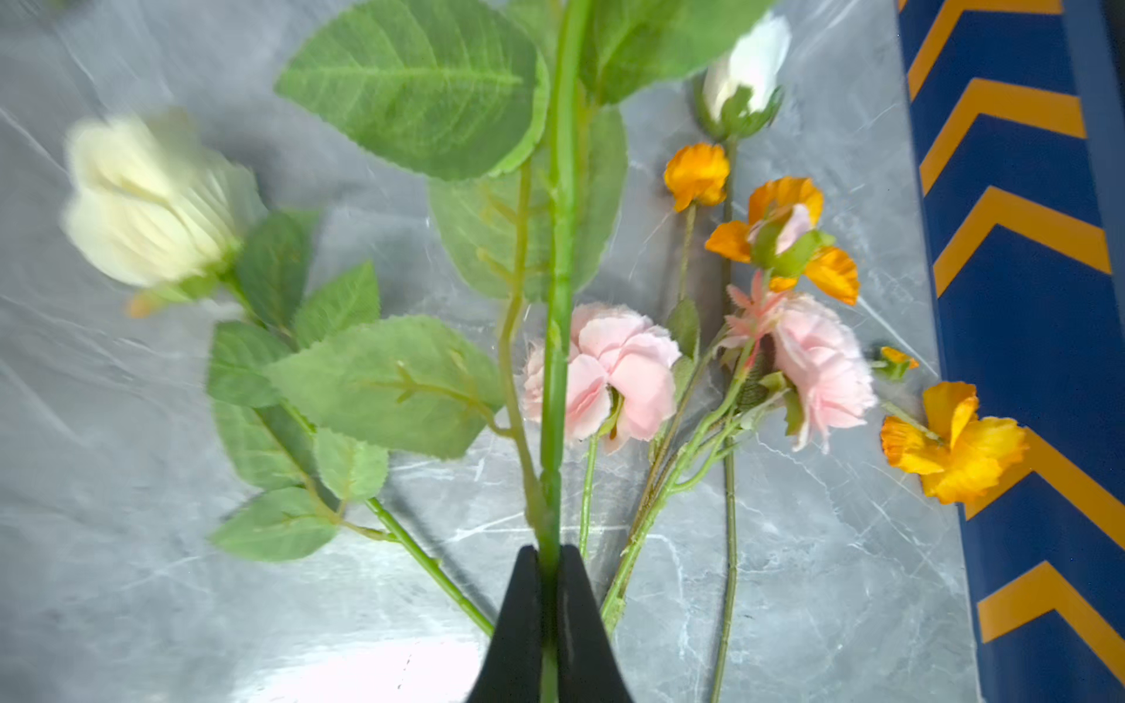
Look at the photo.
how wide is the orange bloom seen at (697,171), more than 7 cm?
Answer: No
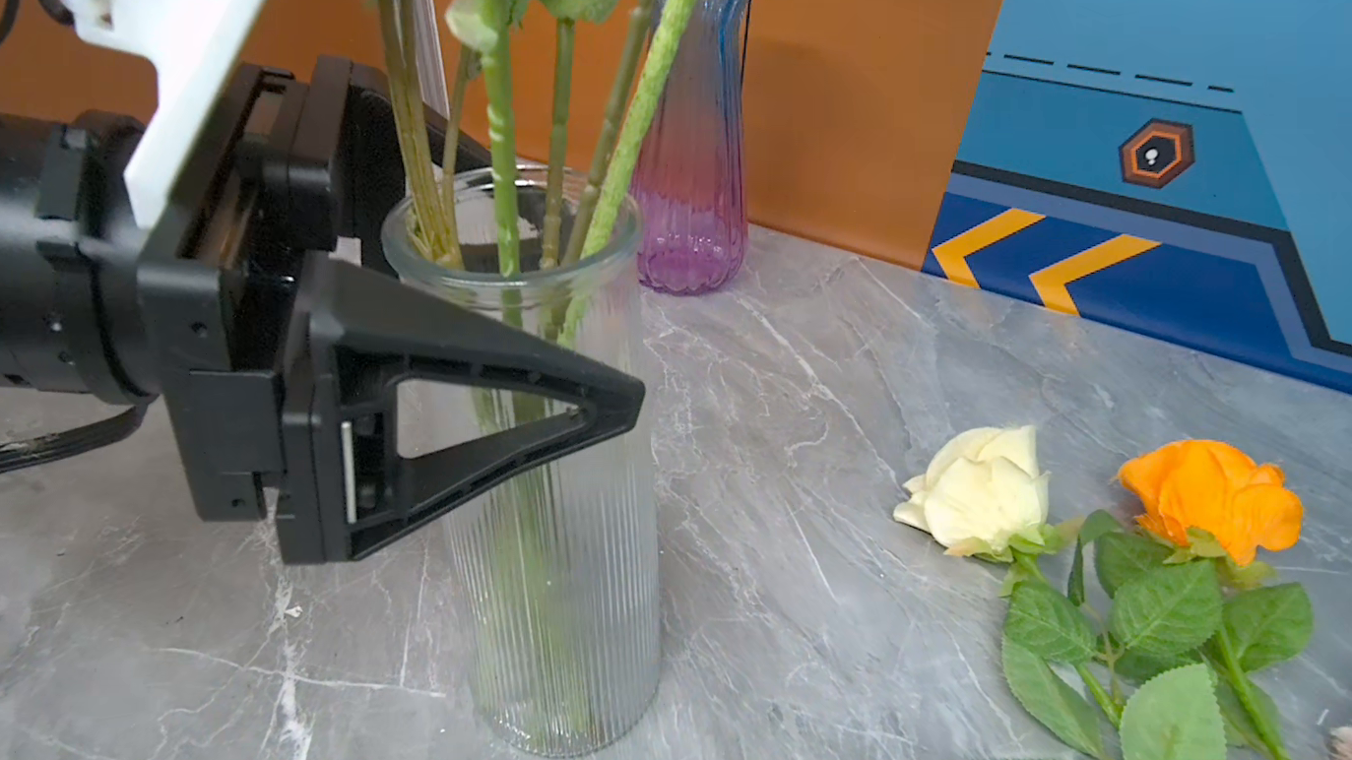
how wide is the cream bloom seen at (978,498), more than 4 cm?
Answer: Yes
